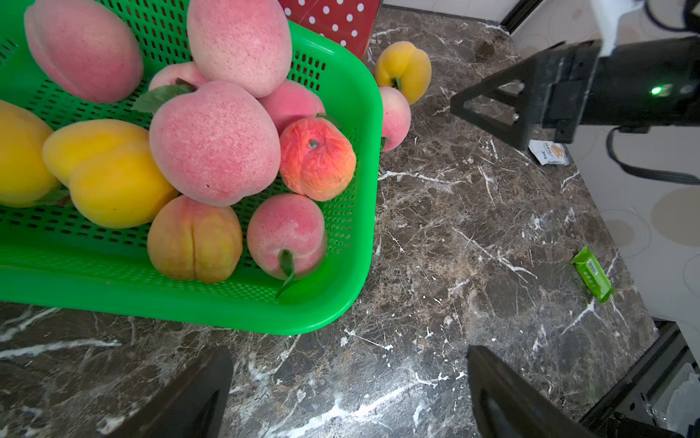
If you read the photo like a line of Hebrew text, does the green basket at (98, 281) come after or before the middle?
After.

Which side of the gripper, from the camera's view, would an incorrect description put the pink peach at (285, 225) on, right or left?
Right.

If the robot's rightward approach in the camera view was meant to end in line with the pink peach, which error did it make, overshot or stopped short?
Overshot.

